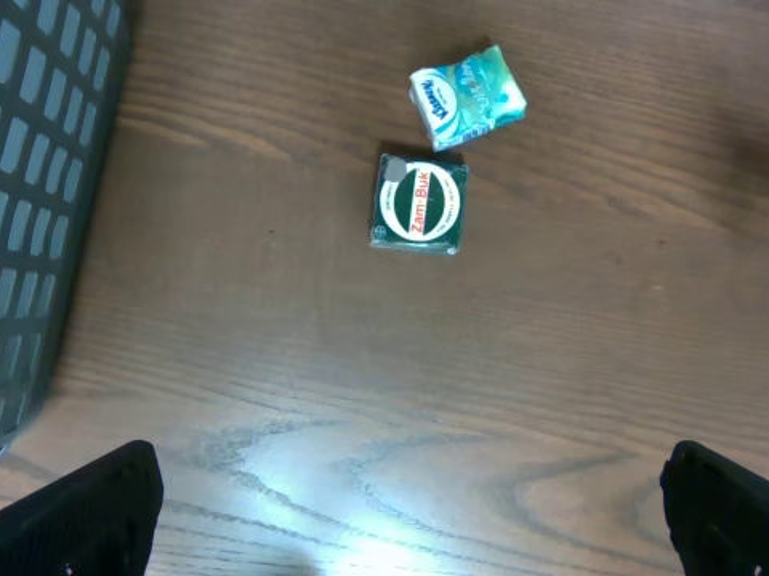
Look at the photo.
Sideways adjustment for the teal packet seen at column 465, row 95?
=> 0.039m to the right, more or less.
Are the gripper fingertips closer than 0.48m to the small green box seen at column 423, row 184? Answer yes or no.
=> Yes
How much reach is still needed along the approach axis to get level with the teal packet seen at column 465, row 95?
=> 0.310m forward.
